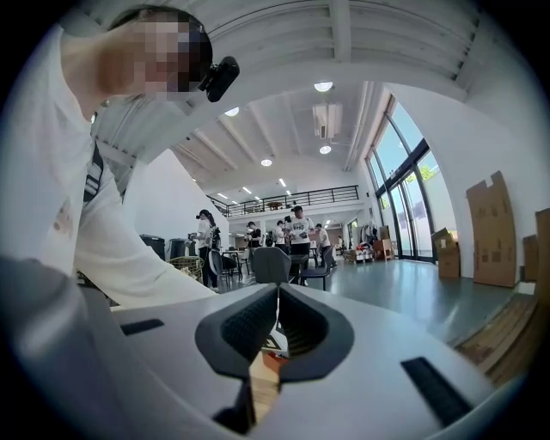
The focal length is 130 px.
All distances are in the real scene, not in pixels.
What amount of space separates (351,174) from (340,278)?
19.492 feet

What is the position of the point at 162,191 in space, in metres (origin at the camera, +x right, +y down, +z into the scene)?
(-2.872, -0.715, 2.614)

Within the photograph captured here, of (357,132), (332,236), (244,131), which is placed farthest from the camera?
(332,236)

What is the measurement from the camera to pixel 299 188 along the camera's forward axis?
6.94 metres

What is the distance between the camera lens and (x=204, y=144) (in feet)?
17.71

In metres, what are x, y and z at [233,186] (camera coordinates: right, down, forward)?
(-2.637, -2.027, 7.498)

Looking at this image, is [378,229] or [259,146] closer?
[378,229]

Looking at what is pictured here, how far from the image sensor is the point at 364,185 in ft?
18.00

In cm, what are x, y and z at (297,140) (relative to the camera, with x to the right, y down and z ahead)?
(104.5, -398.0, 590.7)

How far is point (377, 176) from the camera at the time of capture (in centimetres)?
460.2

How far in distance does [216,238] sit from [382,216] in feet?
19.81

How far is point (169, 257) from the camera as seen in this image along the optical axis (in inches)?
104.87

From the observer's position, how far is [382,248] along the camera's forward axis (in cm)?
390.2

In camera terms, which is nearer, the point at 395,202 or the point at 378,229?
the point at 395,202

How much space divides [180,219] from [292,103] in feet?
18.72

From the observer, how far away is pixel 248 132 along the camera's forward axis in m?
5.54

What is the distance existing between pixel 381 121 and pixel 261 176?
245.06 inches

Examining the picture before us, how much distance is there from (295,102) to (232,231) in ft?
23.76

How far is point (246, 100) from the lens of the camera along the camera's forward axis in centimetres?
116.5

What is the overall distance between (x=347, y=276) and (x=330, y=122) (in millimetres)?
5598

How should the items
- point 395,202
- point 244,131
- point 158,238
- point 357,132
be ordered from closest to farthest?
point 158,238, point 395,202, point 357,132, point 244,131

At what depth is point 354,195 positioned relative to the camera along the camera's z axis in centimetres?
632.3

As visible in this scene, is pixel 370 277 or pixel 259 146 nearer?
pixel 370 277
